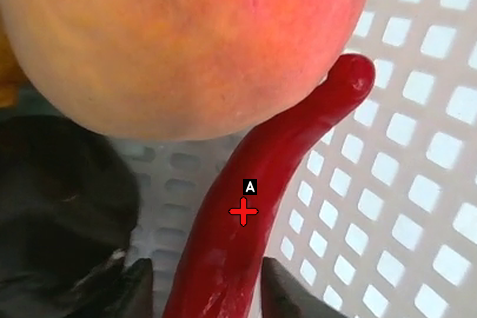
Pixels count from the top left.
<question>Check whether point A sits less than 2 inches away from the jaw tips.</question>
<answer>yes</answer>
